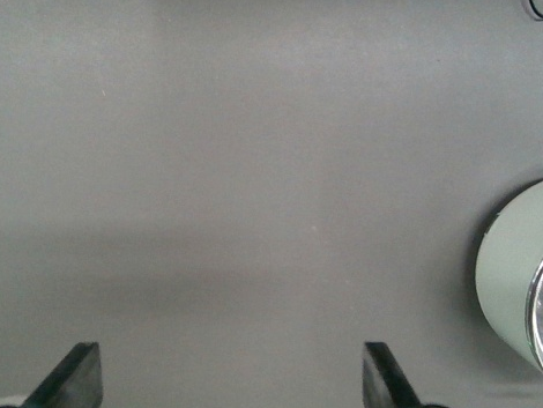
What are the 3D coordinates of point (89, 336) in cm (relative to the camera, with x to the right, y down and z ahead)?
(-24.8, 18.1, 59.7)

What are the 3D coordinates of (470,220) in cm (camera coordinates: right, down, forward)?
(25.3, 2.1, 57.8)

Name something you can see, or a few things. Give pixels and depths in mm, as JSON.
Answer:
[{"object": "pale green pot", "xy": [526, 281], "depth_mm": 476}]

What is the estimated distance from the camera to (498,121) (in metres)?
0.553

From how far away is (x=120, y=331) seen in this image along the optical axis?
596mm

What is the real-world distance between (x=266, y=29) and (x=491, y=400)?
58.3 cm

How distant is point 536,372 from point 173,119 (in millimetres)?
594

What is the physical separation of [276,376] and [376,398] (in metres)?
0.514

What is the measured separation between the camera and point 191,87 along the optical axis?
0.533 m

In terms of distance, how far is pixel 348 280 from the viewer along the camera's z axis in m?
0.590

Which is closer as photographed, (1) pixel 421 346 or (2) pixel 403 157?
(2) pixel 403 157

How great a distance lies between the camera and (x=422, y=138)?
0.555m

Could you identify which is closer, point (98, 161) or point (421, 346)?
point (98, 161)

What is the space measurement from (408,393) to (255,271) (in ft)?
1.546

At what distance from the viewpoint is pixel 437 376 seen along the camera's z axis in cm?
62.3

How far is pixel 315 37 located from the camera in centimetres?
52.6

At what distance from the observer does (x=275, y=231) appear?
574mm
